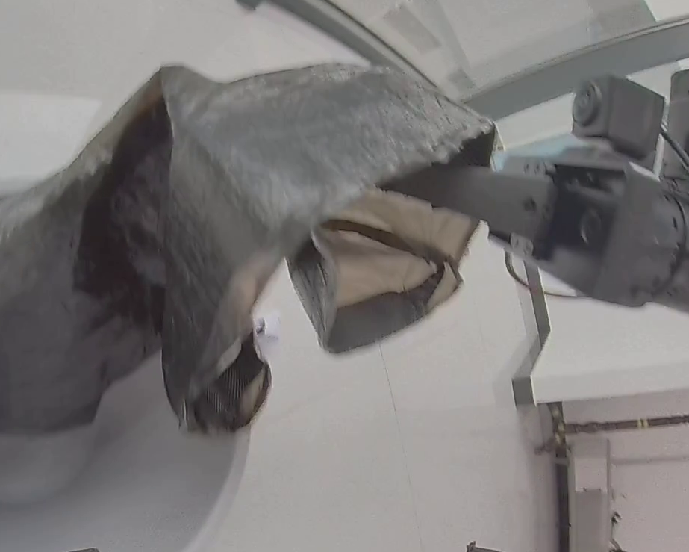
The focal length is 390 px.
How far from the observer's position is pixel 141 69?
517 millimetres

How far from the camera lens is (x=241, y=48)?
2.407 feet

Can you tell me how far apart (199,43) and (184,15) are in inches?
2.74

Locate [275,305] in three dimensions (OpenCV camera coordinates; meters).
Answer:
(-0.107, 0.044, 0.601)

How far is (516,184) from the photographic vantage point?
157mm

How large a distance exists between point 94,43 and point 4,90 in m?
0.167

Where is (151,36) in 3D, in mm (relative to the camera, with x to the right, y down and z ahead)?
(-287, -405, 552)

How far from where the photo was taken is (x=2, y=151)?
0.326 metres

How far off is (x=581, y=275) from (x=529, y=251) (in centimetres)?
2.6

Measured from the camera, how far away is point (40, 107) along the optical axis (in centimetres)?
37.4

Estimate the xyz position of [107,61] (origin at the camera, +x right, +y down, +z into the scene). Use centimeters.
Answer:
(-31.5, -32.5, 47.1)

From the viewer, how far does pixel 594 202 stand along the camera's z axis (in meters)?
0.137

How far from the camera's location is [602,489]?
2326 millimetres

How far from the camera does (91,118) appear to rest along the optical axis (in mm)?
429

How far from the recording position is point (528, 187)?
0.156 m
